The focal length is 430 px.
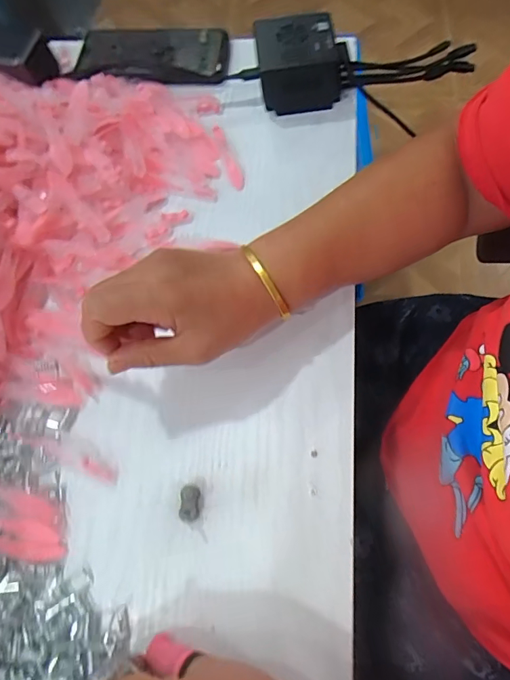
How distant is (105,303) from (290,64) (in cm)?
29.0

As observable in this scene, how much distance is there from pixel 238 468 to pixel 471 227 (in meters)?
0.273

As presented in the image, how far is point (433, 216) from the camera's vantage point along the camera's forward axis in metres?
0.318

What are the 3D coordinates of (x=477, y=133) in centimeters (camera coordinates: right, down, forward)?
(15.6, -14.4, 28.2)

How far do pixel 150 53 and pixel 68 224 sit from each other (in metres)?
0.227

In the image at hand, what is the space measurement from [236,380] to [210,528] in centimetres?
10.6

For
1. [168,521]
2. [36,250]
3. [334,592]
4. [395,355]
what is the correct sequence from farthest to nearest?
[395,355] > [36,250] > [168,521] > [334,592]

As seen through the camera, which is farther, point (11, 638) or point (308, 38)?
point (308, 38)

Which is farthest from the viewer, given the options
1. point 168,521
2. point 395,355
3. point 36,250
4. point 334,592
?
point 395,355

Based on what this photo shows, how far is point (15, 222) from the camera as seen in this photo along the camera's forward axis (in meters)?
0.408

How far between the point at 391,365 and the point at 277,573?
0.255 meters

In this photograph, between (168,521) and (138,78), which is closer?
(168,521)

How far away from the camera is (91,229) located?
0.398 meters

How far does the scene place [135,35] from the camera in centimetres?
51.2

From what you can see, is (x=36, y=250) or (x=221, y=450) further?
(x=36, y=250)

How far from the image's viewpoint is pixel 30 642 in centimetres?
29.4

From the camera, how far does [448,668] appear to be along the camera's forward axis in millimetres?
362

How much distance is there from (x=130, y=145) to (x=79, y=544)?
0.348 m

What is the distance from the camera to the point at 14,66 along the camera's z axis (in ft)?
1.539

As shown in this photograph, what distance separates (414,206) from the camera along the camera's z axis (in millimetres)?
303

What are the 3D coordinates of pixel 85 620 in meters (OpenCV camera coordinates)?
(-0.105, 0.182, 0.299)

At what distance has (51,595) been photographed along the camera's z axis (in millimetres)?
309

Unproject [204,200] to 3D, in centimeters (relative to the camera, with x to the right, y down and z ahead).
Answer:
(-4.2, -12.9, 42.1)
